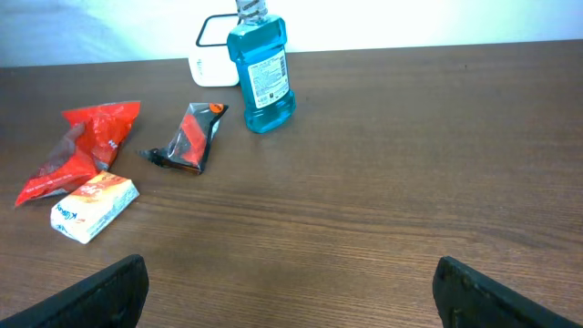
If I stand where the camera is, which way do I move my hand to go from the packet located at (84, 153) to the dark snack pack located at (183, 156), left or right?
Right.
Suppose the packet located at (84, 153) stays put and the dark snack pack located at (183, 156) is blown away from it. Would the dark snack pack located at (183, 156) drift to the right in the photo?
Yes.
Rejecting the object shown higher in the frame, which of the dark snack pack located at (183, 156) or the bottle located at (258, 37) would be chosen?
The dark snack pack.
